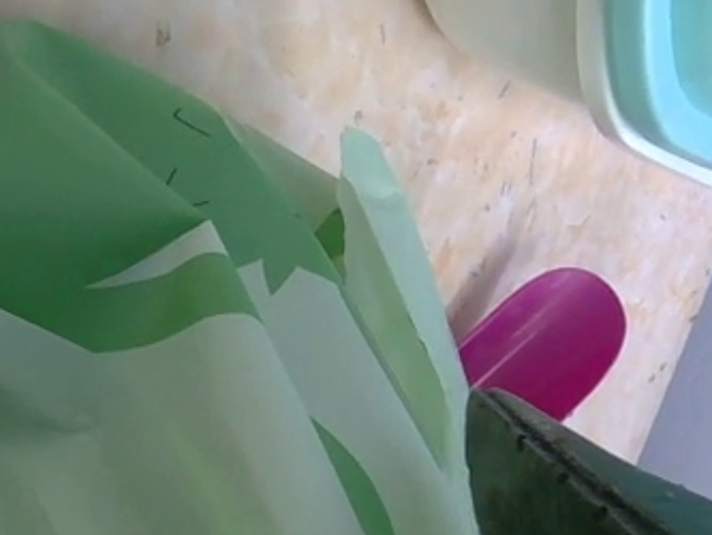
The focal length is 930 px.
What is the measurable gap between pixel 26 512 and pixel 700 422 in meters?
0.804

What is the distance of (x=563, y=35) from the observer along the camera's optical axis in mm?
287

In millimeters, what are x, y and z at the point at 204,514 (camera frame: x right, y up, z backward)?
(-23, -36, -133)

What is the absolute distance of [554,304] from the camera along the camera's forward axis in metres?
0.464

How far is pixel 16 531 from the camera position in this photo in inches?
5.42

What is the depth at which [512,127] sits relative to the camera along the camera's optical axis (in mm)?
446

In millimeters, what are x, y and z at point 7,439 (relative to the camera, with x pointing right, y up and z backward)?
(-55, -27, -138)

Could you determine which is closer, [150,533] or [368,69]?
[150,533]

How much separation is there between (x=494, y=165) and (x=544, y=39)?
150 millimetres

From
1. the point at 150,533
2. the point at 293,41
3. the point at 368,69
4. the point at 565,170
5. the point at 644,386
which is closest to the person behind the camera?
the point at 150,533

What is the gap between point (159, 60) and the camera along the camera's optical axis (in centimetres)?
26.4

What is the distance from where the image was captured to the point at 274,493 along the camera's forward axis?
134 millimetres

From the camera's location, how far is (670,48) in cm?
27.4

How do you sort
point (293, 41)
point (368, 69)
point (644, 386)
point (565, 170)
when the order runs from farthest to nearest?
point (644, 386), point (565, 170), point (368, 69), point (293, 41)

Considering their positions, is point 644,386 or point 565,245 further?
point 644,386

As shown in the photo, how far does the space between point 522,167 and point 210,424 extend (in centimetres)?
35.4

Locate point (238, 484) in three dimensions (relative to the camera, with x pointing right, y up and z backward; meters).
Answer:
(-0.017, -0.032, -0.133)

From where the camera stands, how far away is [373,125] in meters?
0.359

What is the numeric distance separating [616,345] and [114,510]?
0.366m

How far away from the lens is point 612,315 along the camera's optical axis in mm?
470

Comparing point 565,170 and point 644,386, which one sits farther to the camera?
point 644,386

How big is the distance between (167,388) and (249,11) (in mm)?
179

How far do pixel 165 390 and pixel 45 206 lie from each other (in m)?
0.044
